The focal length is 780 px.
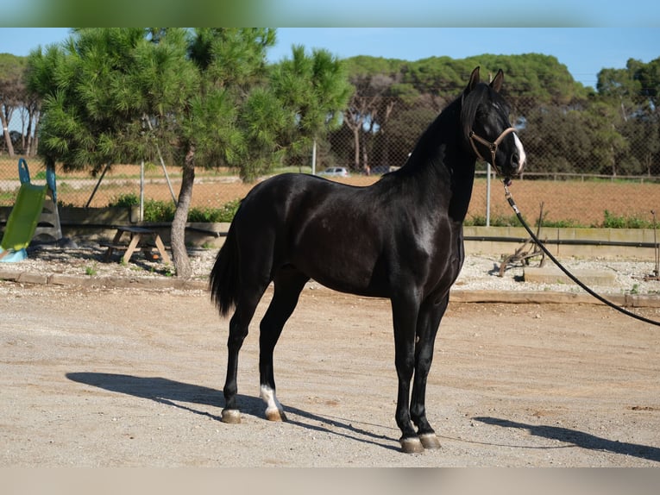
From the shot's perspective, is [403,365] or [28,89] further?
[28,89]

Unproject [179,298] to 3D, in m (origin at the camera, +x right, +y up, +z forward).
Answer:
(-2.22, -0.76, 11.56)

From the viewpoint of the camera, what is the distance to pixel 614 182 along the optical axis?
23.5 m

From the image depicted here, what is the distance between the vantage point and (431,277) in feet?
17.2

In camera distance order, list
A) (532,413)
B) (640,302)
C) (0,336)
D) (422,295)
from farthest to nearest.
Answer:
(640,302)
(0,336)
(532,413)
(422,295)

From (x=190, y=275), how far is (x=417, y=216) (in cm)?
830

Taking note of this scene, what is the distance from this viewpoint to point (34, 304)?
10.9 metres

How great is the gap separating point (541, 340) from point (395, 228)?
5.04m

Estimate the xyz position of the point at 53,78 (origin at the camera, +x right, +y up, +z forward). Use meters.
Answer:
(-4.40, 2.69, 12.51)

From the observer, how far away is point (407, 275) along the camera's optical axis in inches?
206

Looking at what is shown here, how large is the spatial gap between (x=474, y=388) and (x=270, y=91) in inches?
286

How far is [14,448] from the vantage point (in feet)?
16.2

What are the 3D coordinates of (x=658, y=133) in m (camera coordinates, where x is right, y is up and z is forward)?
(10.70, 3.72, 25.54)

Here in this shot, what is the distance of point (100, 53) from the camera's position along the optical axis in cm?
1214

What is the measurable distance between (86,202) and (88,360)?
10.0 metres

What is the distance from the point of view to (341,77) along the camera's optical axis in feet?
44.0

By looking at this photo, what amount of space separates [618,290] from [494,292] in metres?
2.17

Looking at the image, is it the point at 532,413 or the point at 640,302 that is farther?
the point at 640,302

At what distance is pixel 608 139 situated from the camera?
27.7 metres

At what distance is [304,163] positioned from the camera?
54.1 feet

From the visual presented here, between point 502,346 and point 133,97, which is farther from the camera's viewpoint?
point 133,97

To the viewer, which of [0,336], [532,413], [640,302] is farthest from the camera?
[640,302]

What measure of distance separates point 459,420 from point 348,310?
5.12 m
